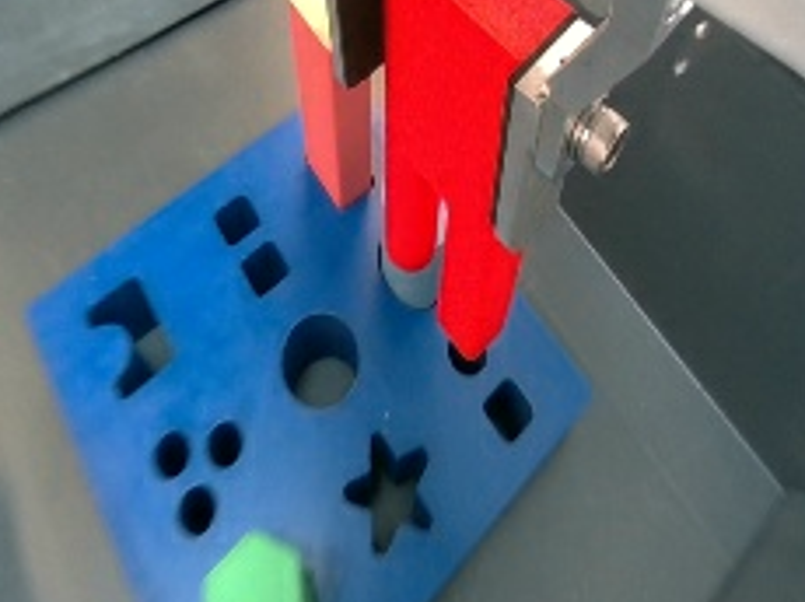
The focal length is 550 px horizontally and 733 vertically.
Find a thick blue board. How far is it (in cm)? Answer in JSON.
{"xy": [180, 271], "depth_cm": 31.9}
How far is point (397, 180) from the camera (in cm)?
18.0
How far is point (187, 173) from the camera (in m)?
0.41
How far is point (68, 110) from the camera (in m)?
0.42
